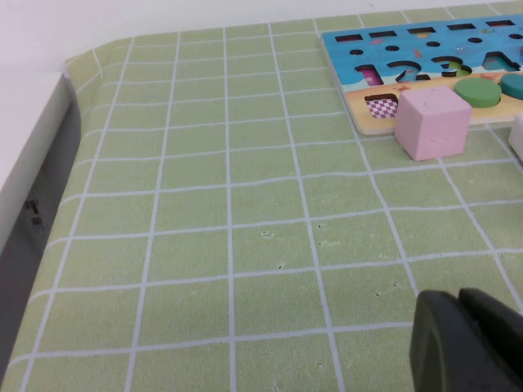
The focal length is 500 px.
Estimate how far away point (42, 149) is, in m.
0.446
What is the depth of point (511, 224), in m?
0.291
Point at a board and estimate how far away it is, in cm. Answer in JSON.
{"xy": [377, 63], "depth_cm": 44.9}
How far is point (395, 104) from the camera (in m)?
0.392
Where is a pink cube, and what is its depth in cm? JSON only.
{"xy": [433, 118], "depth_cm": 31.9}
